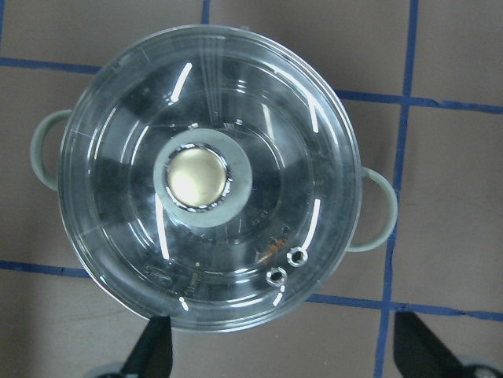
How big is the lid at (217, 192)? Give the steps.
True size ≈ 24.3 cm
Opposite edges: (119, 56), (299, 304)
Size in pixels = √((299 − 119)² + (304 − 56)²) = 306 px
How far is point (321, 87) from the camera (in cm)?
29.5
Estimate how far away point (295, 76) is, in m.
0.30
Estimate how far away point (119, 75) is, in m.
0.29
